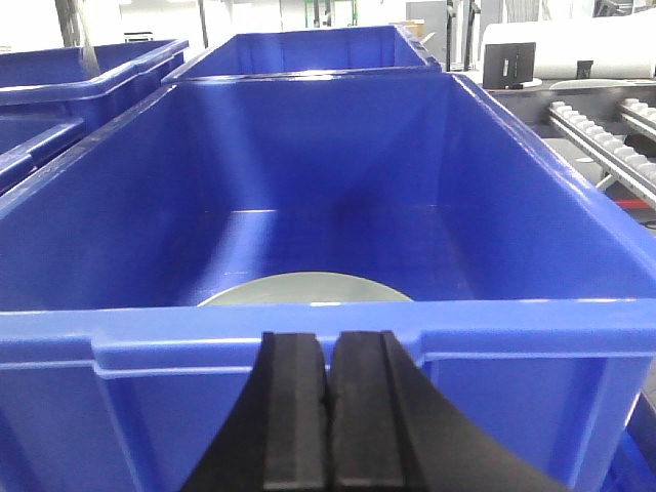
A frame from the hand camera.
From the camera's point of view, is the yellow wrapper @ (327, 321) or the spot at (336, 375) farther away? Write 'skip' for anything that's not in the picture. skip
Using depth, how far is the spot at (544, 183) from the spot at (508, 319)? 15.2 centimeters
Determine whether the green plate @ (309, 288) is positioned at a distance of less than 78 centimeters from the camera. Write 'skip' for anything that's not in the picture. Yep
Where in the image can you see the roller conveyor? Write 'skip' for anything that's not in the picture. (605, 134)
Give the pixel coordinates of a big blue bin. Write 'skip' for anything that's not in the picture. (533, 328)
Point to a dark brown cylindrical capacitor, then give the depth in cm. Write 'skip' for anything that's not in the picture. skip
